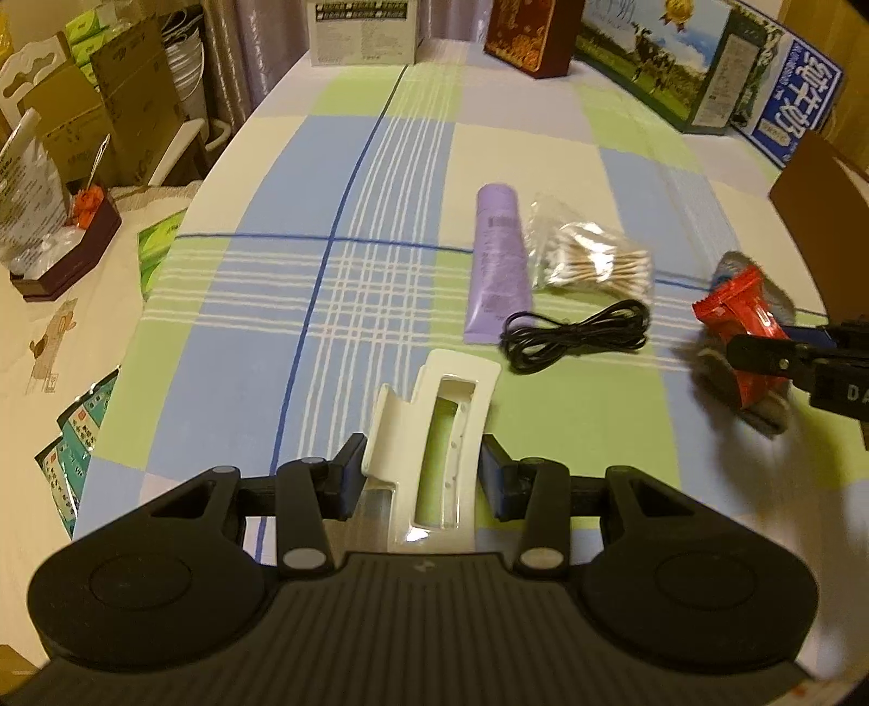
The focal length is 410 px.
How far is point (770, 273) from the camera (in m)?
0.274
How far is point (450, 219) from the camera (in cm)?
26.7
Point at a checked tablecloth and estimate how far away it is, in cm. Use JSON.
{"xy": [348, 163], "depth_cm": 29.3}
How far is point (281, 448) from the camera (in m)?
0.183
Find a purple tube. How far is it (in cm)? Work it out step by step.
Location: (497, 261)
Edges: (472, 262), (528, 267)
Span in the image = √((528 − 472)² + (267 − 262)²) = 56 px
Physical span ≈ 3.4 cm
Depth = focal length × physical span ÷ span in the image = 410 × 3.4 ÷ 56 = 24.9 cm
